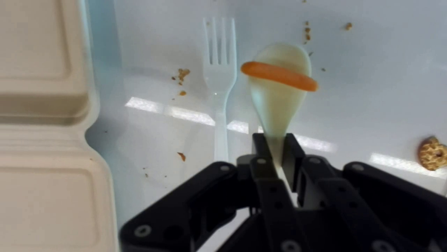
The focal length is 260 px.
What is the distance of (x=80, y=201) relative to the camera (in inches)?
9.70

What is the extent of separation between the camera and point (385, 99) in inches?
8.45

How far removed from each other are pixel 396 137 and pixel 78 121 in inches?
10.20

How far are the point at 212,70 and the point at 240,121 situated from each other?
0.050m

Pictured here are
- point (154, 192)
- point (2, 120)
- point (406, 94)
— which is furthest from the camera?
point (154, 192)

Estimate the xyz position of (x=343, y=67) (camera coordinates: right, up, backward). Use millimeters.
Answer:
(95, 48, -207)

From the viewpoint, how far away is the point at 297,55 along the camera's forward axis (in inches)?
6.50

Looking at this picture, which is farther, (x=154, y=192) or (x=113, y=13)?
(x=154, y=192)

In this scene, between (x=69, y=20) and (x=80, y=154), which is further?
(x=80, y=154)

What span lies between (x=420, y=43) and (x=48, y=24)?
0.939ft

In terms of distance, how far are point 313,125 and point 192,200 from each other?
0.512 feet

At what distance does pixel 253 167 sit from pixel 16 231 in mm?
275

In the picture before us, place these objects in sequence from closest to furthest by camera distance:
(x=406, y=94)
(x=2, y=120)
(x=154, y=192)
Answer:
(x=2, y=120), (x=406, y=94), (x=154, y=192)

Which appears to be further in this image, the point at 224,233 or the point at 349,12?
the point at 224,233

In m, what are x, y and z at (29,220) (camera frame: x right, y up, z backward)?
(-0.194, -0.092, -0.253)

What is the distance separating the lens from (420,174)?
23.6cm

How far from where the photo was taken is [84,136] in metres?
0.186

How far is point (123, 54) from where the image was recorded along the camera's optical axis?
0.205 meters

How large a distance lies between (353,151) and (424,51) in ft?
0.313

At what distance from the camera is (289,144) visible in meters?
0.150

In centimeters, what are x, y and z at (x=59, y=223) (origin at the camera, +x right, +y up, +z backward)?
(-16.5, -9.6, -25.4)

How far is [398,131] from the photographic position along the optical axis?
0.734 feet

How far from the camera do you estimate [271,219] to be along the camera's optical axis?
80 millimetres
